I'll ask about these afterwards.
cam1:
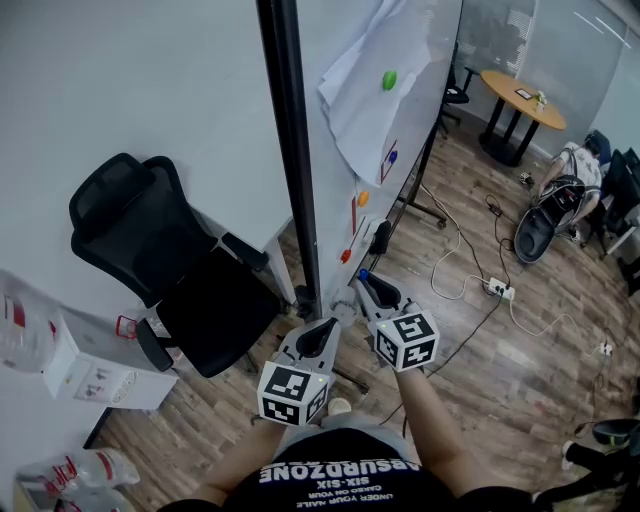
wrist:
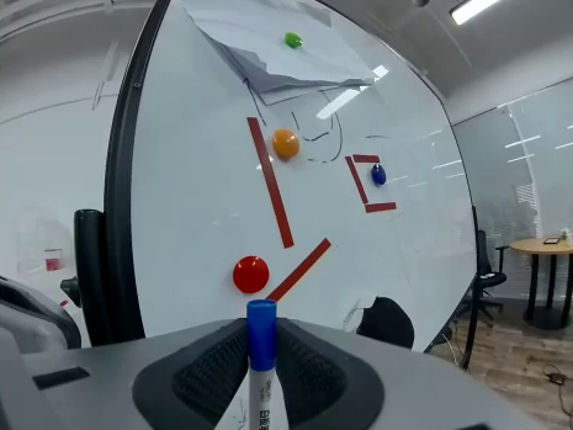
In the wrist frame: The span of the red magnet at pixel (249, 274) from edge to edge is 3.0 cm.
